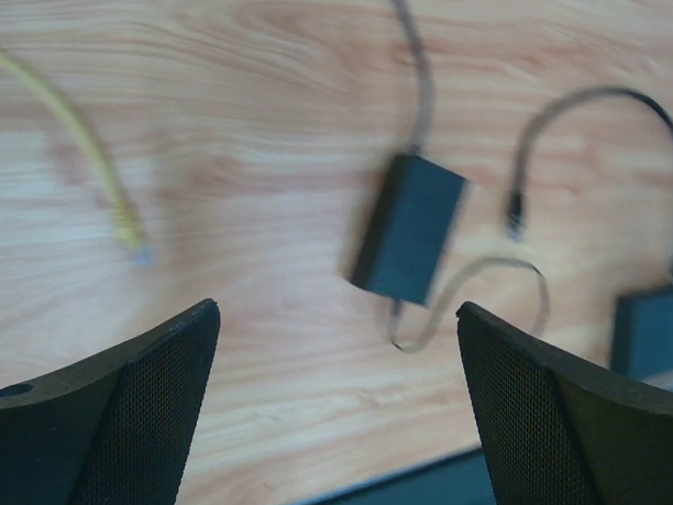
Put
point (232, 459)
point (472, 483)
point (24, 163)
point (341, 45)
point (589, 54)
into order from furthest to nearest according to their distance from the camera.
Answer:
point (472, 483), point (589, 54), point (232, 459), point (341, 45), point (24, 163)

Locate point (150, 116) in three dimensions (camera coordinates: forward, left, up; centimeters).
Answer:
(27.3, 11.9, 8.7)

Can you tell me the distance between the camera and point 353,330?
35.2 centimetres

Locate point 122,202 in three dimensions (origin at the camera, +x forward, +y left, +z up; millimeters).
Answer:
(275, 137, 32)

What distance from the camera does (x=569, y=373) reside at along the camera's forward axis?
85 millimetres

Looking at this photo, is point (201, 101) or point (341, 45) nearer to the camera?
point (201, 101)

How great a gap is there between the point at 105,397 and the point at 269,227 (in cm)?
24.0

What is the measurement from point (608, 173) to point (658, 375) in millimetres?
241

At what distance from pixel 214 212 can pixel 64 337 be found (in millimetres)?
125

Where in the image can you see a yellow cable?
(102, 168)

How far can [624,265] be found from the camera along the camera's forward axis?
0.46 meters

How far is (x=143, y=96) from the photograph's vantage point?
269 mm

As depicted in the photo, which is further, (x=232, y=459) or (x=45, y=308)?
(x=232, y=459)

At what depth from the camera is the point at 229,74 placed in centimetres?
28.5

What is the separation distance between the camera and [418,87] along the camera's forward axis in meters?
0.34

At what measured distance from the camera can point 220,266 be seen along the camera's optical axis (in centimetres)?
30.5

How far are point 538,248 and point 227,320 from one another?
298mm

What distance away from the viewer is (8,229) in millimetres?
255
